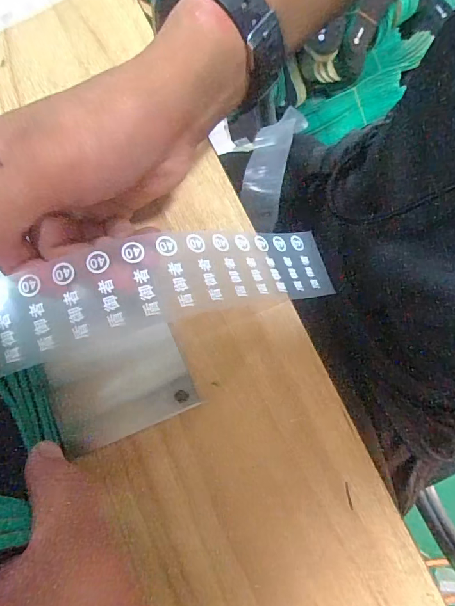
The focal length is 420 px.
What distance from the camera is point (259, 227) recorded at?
1.400 feet

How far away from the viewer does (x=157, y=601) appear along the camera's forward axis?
0.630 feet

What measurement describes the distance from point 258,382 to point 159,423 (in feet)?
0.185

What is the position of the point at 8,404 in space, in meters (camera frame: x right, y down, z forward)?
(-0.102, 0.047, 0.190)

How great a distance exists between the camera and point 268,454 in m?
0.218

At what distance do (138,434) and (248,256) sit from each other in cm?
11.0

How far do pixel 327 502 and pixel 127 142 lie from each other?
19.4 cm

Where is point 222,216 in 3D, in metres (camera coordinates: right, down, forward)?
(-0.003, -0.051, 0.246)

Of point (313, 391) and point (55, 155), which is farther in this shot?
point (313, 391)

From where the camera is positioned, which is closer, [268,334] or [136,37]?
[268,334]

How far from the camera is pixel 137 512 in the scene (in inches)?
7.94

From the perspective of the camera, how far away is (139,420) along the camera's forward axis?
211 mm

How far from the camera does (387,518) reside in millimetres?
208

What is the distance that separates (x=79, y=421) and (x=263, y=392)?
95mm

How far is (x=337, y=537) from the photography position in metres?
0.206

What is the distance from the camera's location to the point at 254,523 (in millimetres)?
210

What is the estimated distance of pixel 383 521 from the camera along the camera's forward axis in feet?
0.682

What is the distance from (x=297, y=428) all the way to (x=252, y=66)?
0.608 ft

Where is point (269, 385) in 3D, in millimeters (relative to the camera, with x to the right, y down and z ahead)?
(23, 45, 225)

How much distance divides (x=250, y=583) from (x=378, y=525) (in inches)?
2.74

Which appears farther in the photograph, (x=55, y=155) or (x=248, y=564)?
(x=248, y=564)

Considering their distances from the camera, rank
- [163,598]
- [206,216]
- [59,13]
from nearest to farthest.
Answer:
1. [163,598]
2. [206,216]
3. [59,13]

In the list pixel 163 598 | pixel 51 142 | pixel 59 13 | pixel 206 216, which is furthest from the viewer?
pixel 59 13
